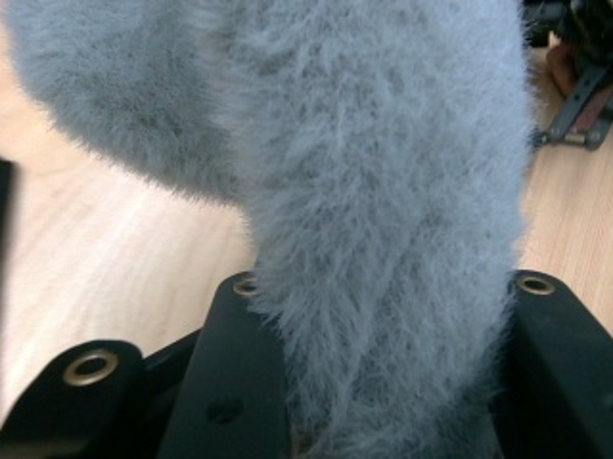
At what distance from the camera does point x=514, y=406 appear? Looks like 2.6 inches.
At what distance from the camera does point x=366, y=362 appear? Looks like 2.6 inches.
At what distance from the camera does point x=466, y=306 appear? Looks like 2.6 inches.
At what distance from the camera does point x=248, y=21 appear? Looks like 2.5 inches.
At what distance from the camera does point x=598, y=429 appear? Looks like 1.8 inches.
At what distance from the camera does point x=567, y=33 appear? Looks like 10.0 inches.
